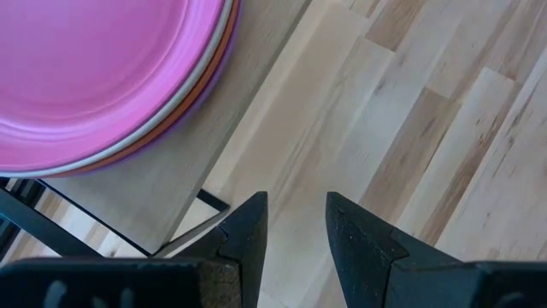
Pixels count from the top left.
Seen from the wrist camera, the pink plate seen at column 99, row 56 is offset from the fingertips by 101 mm left.
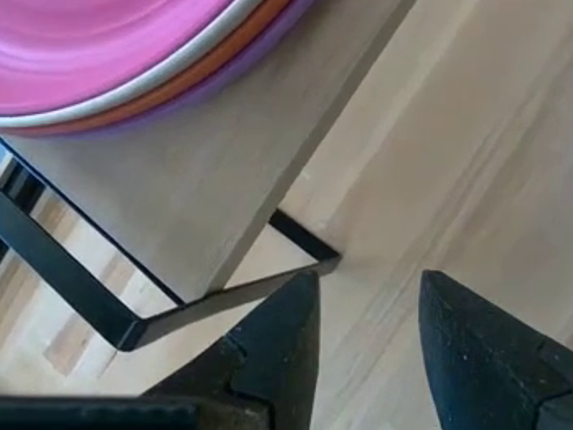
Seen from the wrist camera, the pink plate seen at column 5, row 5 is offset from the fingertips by 105 mm left.
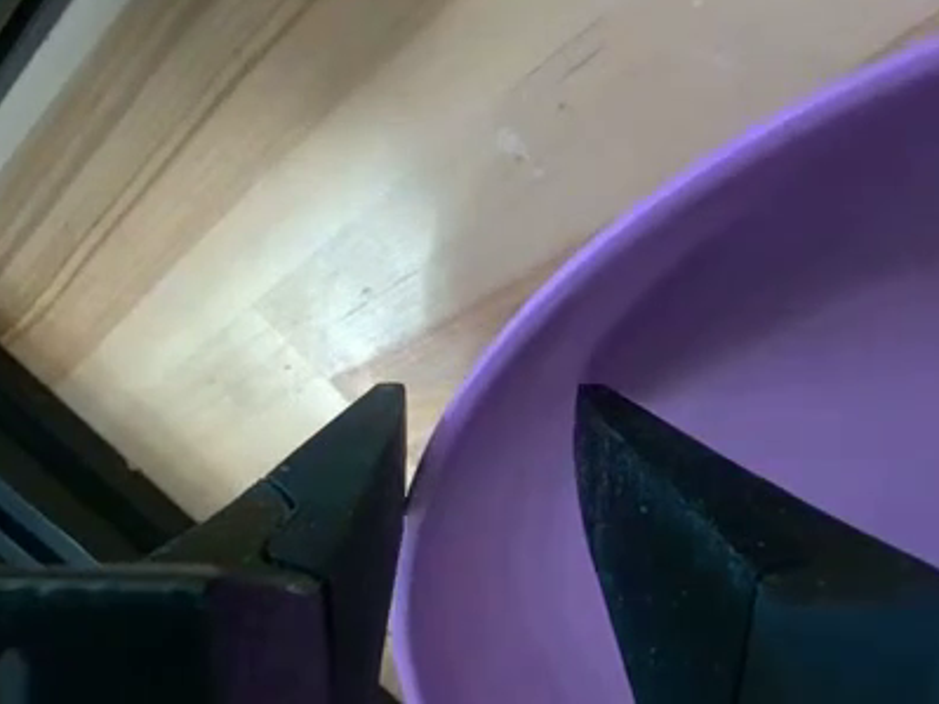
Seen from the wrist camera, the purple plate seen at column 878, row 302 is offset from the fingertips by 50 mm right.
